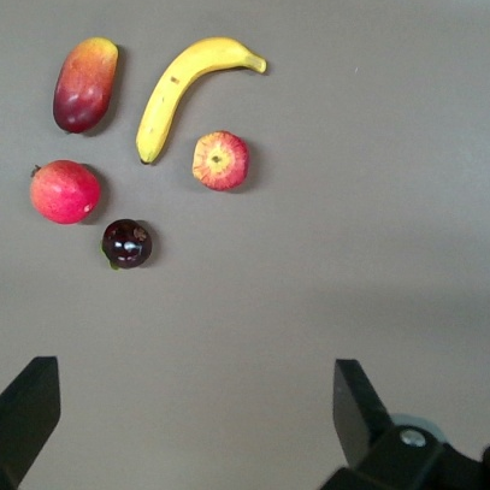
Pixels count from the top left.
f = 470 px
Question: In a pixel editor, which arrow, left or right, would you hold to drag a marker placed on the fruit near (86, 77) over to the banana?
Answer: right

Question: If image x increased to the left instead, would the x of the streaked red apple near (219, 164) minus the x of the fruit near (86, 77) be negative or positive?
Answer: negative

